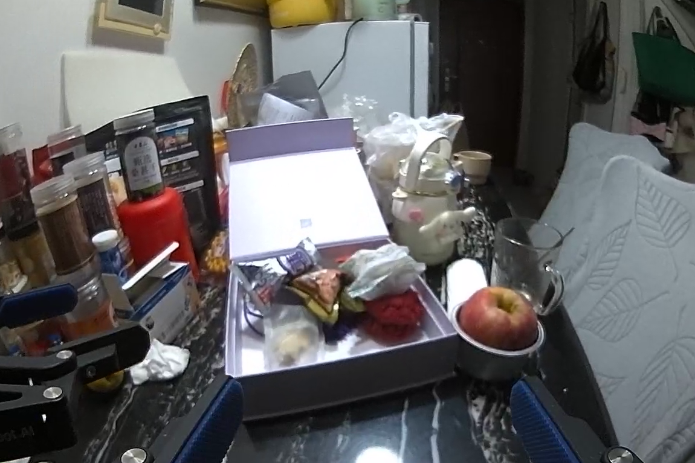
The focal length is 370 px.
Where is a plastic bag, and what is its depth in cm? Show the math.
Position in the image: (383, 271)
Opposite edges: (378, 248), (389, 294)
Apparent size = sqrt((389 - 378)^2 + (294 - 248)^2) = 47 px
Physical size: about 5.2 cm
Depth = focal length * physical size / apparent size = 370 * 5.2 / 47 = 40.9 cm
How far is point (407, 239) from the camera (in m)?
0.535
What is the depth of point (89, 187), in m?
0.334
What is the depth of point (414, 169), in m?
0.483
